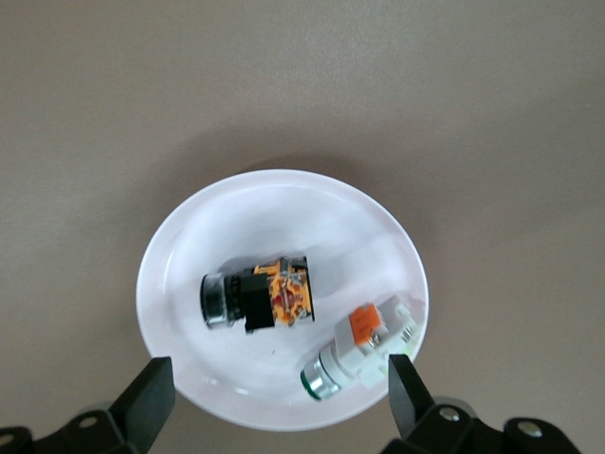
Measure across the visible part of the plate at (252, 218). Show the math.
Real size ≈ 18.4 cm
Edges: (136, 300), (427, 300)
Size in the image = 427 − 136 = 291 px
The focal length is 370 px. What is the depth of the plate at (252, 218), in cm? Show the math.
Depth = focal length × real size / size in the image = 370 × 18.4 / 291 = 23.4 cm
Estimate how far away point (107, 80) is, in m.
0.210
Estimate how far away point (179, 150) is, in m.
0.222
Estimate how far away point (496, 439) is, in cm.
9.9
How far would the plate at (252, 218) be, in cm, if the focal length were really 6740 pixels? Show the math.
Depth = focal length × real size / size in the image = 6740 × 18.4 / 291 = 426.2 cm
